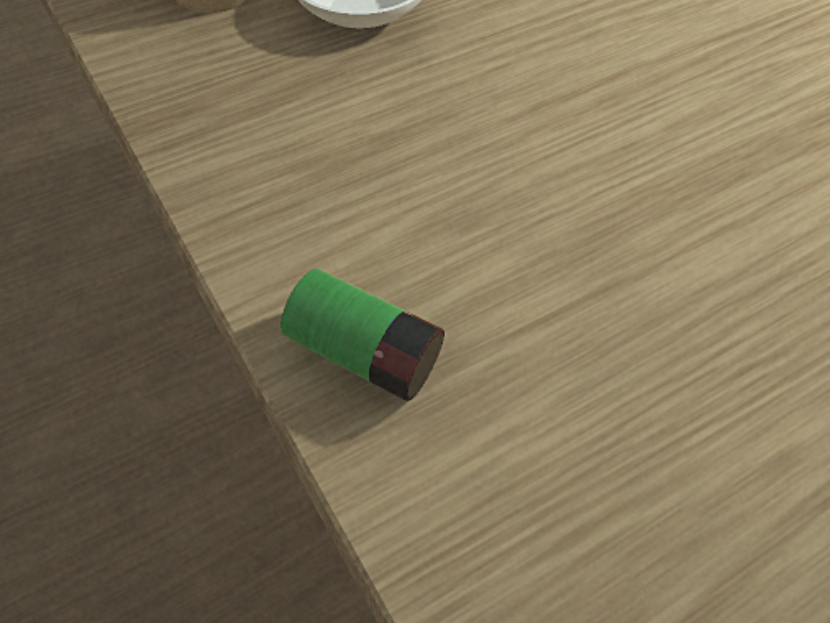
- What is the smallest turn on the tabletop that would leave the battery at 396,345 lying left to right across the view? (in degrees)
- 29 degrees
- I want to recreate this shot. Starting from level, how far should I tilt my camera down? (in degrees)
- 55 degrees
